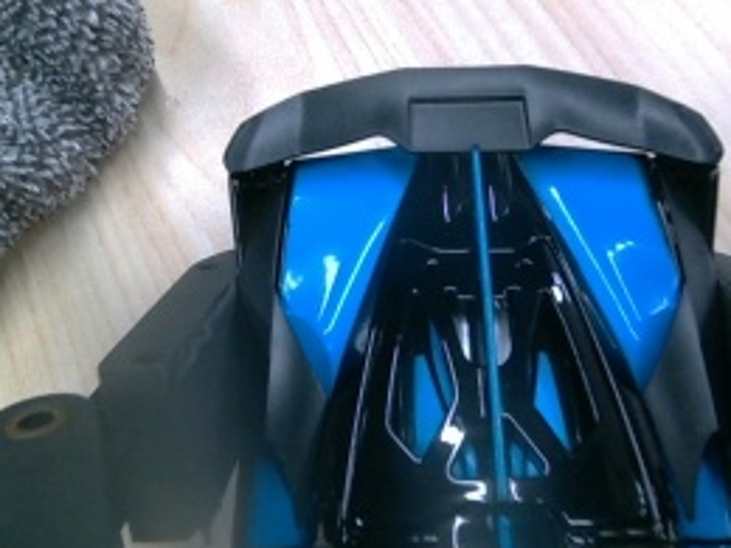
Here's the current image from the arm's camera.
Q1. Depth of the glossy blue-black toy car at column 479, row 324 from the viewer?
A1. roughly 7 cm

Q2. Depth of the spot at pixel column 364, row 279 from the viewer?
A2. roughly 8 cm

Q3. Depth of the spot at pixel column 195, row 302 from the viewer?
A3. roughly 8 cm

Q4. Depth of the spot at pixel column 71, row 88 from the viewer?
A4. roughly 12 cm

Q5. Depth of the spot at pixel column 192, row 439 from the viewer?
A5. roughly 7 cm

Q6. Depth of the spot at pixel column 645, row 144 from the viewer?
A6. roughly 7 cm

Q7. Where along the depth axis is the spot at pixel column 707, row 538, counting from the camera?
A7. roughly 6 cm

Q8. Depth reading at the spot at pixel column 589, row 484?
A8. roughly 7 cm

